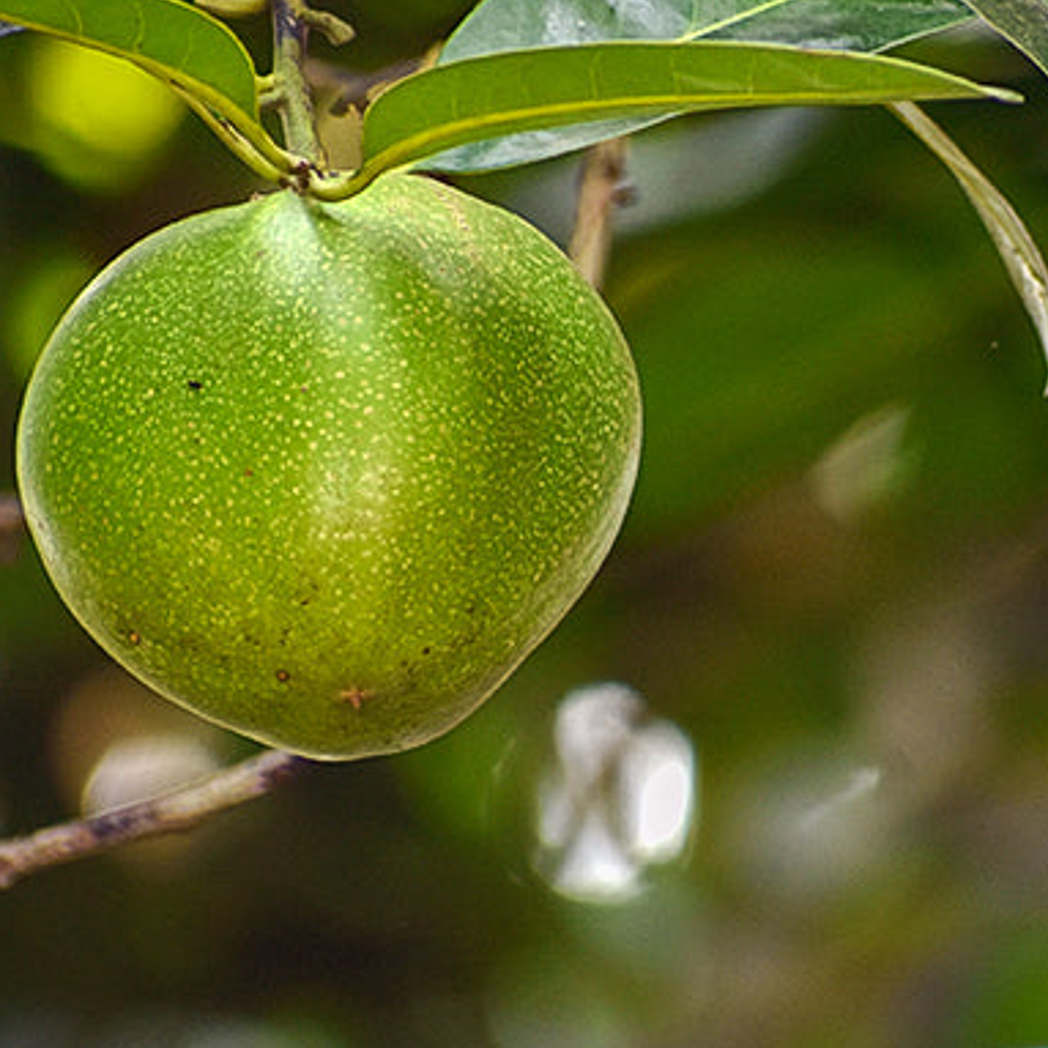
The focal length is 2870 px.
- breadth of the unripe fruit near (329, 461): 0.07 metres
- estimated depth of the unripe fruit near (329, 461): 0.31 metres
